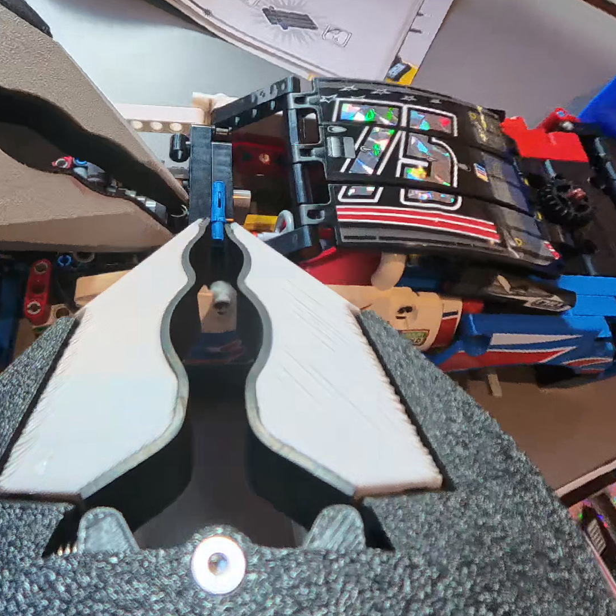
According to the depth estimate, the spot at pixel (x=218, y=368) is 18 cm from the camera.
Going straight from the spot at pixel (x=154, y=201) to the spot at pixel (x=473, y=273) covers 11 cm.
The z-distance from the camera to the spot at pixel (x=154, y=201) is 16 cm.
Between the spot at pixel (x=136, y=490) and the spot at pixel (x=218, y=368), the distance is 12 cm.
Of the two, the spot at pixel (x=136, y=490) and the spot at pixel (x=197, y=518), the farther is the spot at pixel (x=197, y=518).
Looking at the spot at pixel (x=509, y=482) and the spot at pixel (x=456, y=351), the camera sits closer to the spot at pixel (x=509, y=482).
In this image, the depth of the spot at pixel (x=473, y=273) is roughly 16 cm.
